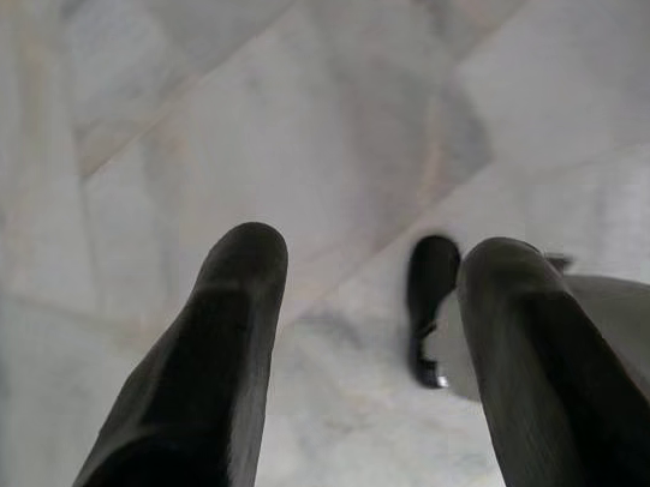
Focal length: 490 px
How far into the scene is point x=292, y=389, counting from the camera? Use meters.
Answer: 0.659
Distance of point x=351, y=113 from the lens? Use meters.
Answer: 0.645
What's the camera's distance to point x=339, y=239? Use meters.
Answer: 0.649
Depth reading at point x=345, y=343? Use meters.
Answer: 0.651
